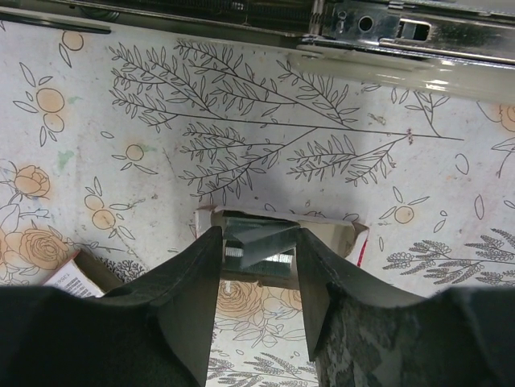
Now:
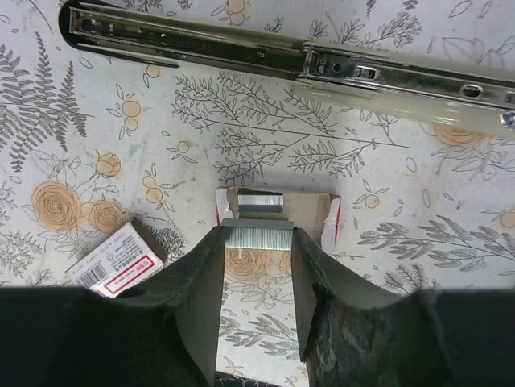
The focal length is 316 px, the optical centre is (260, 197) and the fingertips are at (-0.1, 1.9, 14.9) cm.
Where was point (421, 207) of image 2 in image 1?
[471, 220]
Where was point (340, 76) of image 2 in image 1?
[372, 38]
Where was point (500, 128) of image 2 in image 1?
out of view
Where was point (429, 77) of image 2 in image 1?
out of view
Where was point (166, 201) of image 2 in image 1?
[122, 226]
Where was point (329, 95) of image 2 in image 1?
[347, 67]
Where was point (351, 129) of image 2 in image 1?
[377, 117]
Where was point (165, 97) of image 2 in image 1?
[98, 80]
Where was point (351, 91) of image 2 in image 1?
[387, 62]
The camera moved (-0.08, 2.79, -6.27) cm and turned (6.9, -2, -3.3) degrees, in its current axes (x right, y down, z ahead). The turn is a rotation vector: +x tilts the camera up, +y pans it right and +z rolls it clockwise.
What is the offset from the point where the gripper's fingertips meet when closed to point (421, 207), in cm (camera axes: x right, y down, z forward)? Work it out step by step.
Same point in image 1: (471, 220)
Lens distortion: small
Corrected for the turn = (471, 220) rotated by (-6.9, 2, 3.3) degrees = (489, 273)
Shift in x = 489 - 421 = 68 px
Pixels from centre = 489 - 260 = 229 px
Depth = (focal length · move right - pixels from centre · move ahead) / shift = (316 · (-0.08) - 229 · (-6.27)) / 68 = (-25.28 - (-1435.83)) / 68 = 1410.55 / 68 = 20.7 cm
Right of the camera = (x - centre x) · depth / focal length = (421 - 260) · 20.7 / 316 = 10.5 cm
Down from the camera = (y - centre y) · depth / focal length = (207 - 197) · 20.7 / 316 = 0.7 cm
Offset = (right, down, depth) - fingertips = (10.5, 0.7, 20.7) - (-0.1, 1.9, 14.9) = (10.6, -1.2, 5.8) cm
Is that point where the fingertips would close? no
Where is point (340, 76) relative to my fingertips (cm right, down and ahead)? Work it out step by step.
Same point in image 1: (372, 38)
Lens distortion: small
Corrected for the turn = (372, 38) rotated by (-6.9, 2, 3.3) degrees = (386, 88)
Shift in x = 386 - 340 = 46 px
Pixels from centre = 386 - 260 = 126 px
Depth = (focal length · move right - pixels from centre · move ahead) / shift = (316 · (-0.08) - 126 · (-6.27)) / 46 = (-25.28 - (-790.02)) / 46 = 764.74 / 46 = 16.6 cm
Right of the camera = (x - centre x) · depth / focal length = (340 - 260) · 16.6 / 316 = 4.2 cm
Down from the camera = (y - centre y) · depth / focal length = (76 - 197) · 16.6 / 316 = -6.4 cm
Offset = (right, down, depth) - fingertips = (4.2, -6.4, 16.6) - (-0.1, 1.9, 14.9) = (4.3, -8.3, 1.7) cm
Is that point where the fingertips would close? no
